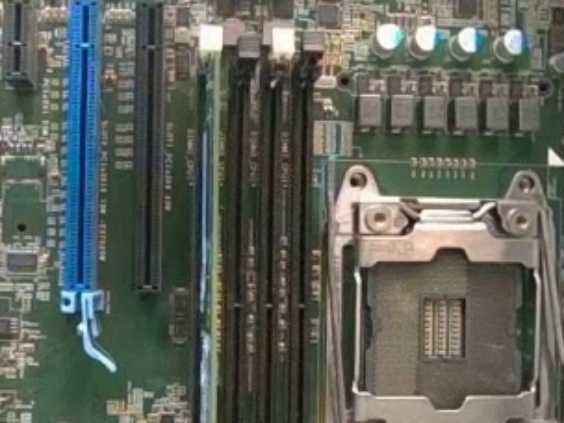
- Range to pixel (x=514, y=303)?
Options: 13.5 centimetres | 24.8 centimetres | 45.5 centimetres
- 24.8 centimetres
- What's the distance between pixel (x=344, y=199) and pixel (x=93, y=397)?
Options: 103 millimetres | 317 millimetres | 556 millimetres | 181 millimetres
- 103 millimetres
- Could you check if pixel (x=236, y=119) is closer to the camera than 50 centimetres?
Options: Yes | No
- Yes
